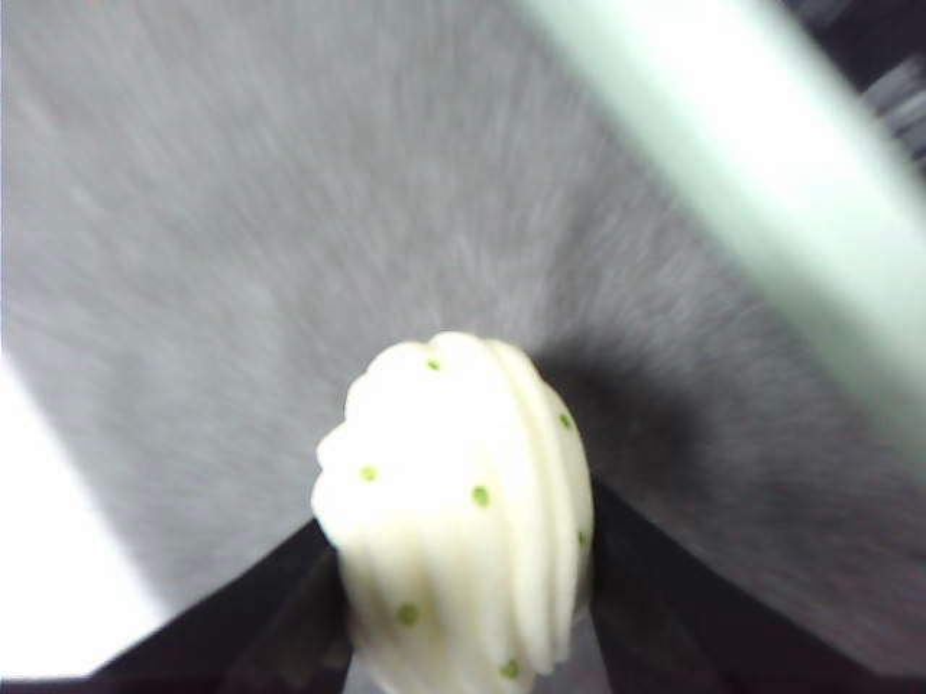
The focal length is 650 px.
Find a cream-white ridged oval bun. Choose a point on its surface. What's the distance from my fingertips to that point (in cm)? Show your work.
Where the fingertips would meet: at (479, 501), depth ~ 12.3 cm
Cream-white ridged oval bun: at (452, 495), depth ~ 8.7 cm
Ahead = object depth - fingertip depth = 8.7 - 12.3 = -3.6 cm
Right of the fingertips ~ -0.4 cm
Down from the fingertips ~ -1.0 cm
Distance = sqrt(ahead**2 + right**2 + down**2) = sqrt((-3.6)**2 + (-0.4)**2 + (-1.0)**2) = 3.8 cm
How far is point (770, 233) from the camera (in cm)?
10.0
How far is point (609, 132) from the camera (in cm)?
15.3
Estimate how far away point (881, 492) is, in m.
0.140
